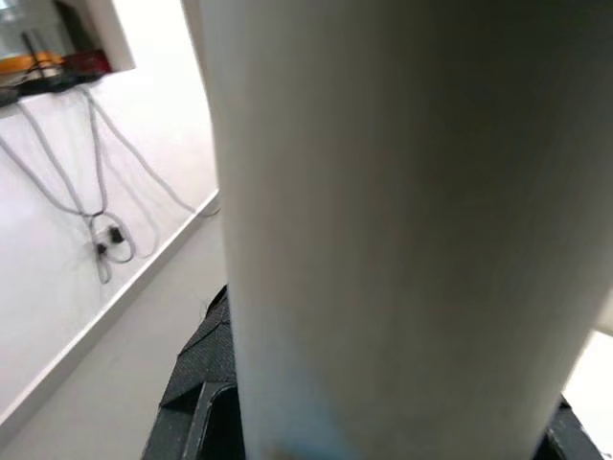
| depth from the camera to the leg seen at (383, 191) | 41mm. |
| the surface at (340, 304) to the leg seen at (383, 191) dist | 16mm. |
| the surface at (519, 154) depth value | 39mm. |
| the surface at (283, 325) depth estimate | 52mm. |
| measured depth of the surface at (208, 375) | 65mm. |
